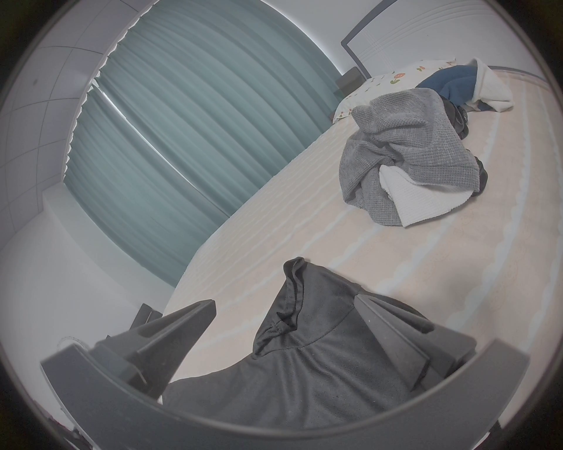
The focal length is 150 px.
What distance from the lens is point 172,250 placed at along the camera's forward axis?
166.8cm

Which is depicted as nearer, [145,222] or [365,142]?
[365,142]

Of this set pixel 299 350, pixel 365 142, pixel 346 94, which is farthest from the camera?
pixel 346 94

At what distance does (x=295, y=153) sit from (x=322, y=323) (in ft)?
4.376

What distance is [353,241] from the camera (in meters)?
0.216

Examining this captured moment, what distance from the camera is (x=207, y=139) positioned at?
3.700 ft

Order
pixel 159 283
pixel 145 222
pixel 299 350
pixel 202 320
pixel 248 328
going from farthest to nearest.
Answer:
pixel 159 283, pixel 145 222, pixel 248 328, pixel 299 350, pixel 202 320

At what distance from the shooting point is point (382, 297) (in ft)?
0.425

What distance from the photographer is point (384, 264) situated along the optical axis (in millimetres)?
158

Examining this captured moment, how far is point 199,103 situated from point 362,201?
4.825 feet

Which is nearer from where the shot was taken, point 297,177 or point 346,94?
point 297,177

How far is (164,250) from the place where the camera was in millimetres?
1654

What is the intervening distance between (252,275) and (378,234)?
0.284 metres

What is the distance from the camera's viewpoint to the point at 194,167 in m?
1.228

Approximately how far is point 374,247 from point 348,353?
133 mm

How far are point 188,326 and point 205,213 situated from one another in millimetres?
1602

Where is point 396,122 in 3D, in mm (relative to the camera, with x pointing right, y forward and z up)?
(150, 143, 132)

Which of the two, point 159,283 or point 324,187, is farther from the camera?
point 159,283

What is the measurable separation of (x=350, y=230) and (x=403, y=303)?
141mm

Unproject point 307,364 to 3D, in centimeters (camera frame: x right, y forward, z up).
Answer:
(2.9, 13.0, -15.3)

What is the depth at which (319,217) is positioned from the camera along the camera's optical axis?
324mm

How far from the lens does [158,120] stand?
96.1 centimetres

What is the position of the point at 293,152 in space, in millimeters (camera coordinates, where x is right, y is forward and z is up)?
(115, 1257, 632)
